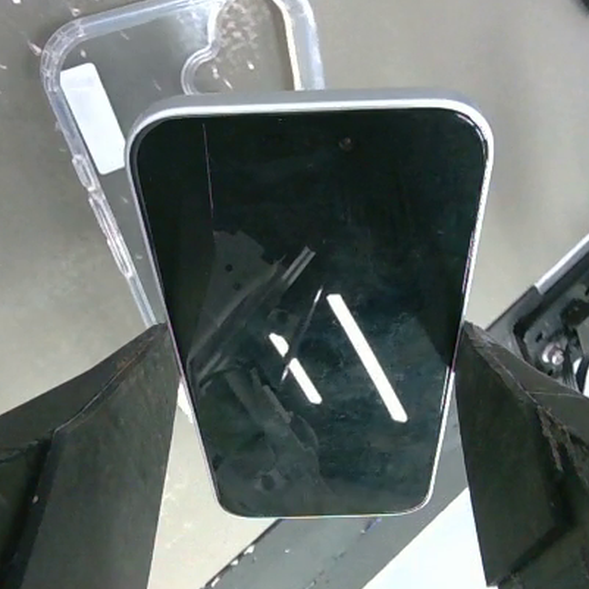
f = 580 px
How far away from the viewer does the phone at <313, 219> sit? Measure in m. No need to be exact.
0.12
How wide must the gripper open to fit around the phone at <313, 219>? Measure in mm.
69
